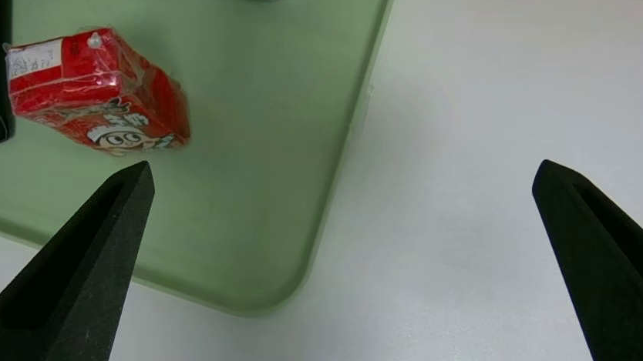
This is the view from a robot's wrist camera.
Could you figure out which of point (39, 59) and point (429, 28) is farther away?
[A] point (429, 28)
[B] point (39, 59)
[A]

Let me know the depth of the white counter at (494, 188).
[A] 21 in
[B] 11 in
[B]

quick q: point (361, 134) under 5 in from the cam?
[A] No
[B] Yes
[A]

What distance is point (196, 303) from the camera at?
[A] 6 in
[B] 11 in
[B]

